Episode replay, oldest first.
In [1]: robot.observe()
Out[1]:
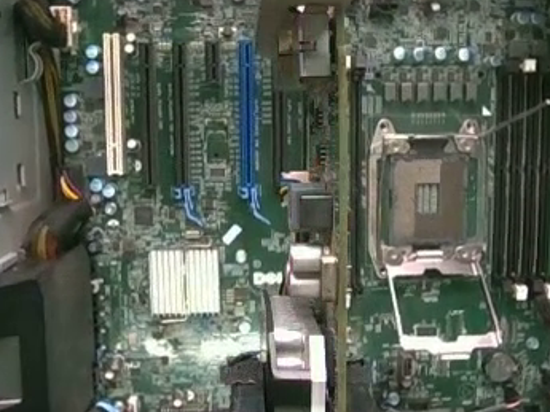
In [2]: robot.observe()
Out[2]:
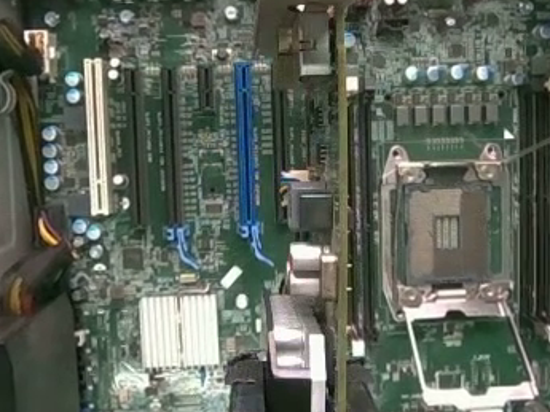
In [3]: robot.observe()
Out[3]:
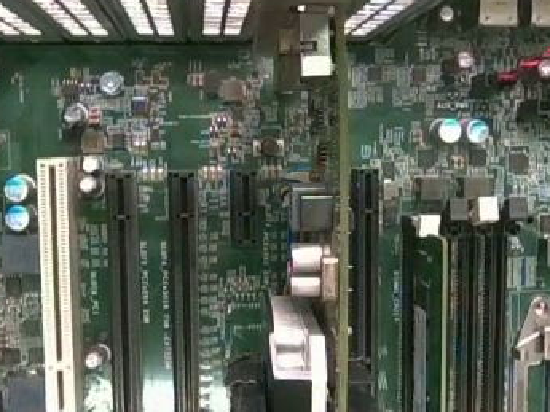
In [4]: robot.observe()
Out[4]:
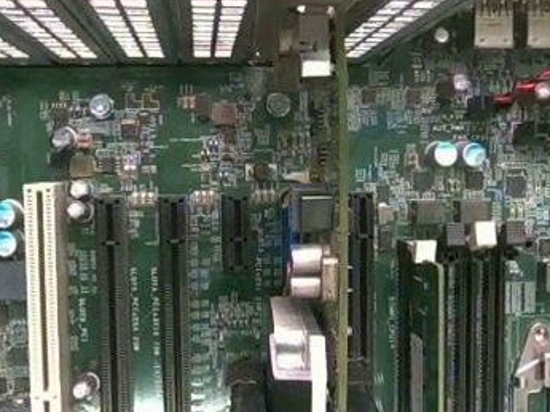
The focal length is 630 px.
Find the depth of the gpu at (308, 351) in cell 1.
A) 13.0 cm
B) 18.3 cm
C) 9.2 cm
A) 13.0 cm
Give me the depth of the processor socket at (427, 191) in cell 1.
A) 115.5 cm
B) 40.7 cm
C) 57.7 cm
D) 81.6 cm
B) 40.7 cm
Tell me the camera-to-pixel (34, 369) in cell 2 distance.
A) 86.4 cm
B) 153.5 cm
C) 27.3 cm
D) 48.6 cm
C) 27.3 cm
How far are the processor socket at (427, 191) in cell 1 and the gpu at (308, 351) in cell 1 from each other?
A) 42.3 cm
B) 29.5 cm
B) 29.5 cm
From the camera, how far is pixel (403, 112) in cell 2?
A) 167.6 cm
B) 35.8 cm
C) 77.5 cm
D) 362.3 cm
B) 35.8 cm
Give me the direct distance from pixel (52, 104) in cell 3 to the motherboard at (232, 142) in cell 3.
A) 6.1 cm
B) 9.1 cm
A) 6.1 cm
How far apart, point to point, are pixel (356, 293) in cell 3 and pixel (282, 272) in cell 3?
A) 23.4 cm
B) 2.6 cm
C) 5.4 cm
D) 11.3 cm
B) 2.6 cm
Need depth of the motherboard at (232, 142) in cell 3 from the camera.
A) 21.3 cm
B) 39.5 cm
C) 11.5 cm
A) 21.3 cm
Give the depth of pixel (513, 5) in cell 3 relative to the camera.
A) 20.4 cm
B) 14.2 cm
A) 20.4 cm
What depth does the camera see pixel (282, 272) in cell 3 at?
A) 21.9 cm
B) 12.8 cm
A) 21.9 cm
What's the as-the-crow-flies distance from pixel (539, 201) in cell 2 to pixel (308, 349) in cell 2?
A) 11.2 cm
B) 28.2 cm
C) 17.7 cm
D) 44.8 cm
B) 28.2 cm
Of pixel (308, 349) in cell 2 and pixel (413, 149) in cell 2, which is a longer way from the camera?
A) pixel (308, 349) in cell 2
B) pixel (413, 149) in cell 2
B) pixel (413, 149) in cell 2
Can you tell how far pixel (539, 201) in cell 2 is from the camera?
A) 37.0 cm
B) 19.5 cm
A) 37.0 cm
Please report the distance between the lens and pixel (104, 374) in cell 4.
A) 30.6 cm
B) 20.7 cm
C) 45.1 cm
B) 20.7 cm
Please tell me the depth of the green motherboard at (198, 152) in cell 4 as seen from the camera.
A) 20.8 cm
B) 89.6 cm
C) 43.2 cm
A) 20.8 cm
